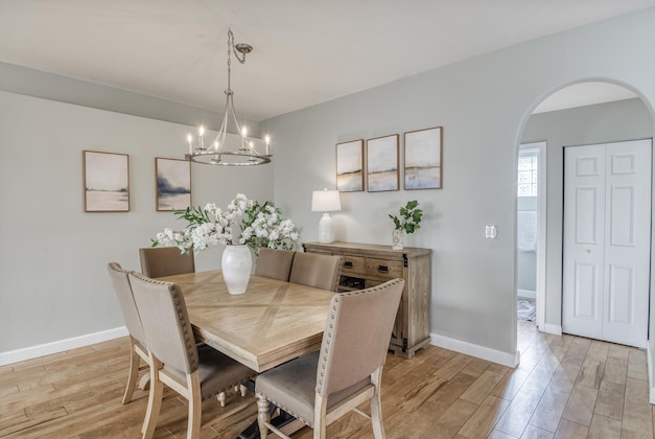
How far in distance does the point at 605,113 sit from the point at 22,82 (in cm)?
562

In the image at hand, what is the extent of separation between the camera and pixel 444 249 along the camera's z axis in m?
3.22

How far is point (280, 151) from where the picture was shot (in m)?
4.86

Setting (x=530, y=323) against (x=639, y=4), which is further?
(x=530, y=323)

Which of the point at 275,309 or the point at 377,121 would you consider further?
the point at 377,121

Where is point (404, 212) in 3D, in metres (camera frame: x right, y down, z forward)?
(0.73, -0.07, 3.23)

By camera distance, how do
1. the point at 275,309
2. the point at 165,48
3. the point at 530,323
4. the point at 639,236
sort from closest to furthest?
the point at 275,309, the point at 165,48, the point at 639,236, the point at 530,323

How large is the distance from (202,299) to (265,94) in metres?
2.60

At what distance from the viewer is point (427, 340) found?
326cm

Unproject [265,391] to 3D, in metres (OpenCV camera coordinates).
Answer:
(-0.31, 0.86, 1.70)

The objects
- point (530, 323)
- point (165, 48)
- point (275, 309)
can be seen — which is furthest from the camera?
point (530, 323)

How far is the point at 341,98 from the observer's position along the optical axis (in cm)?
403

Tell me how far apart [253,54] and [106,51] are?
121 cm

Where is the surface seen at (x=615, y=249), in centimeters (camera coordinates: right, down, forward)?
(287, 30, 339)

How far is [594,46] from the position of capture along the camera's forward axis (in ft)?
8.02

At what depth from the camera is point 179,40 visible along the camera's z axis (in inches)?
104

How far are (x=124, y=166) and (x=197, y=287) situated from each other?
1.92 m

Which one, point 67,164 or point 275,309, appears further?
point 67,164

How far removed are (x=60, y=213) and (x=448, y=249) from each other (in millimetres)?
3678

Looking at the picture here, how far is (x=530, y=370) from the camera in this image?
9.15 feet

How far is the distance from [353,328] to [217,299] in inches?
43.9

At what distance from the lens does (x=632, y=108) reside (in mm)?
3329

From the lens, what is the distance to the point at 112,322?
3.55 metres
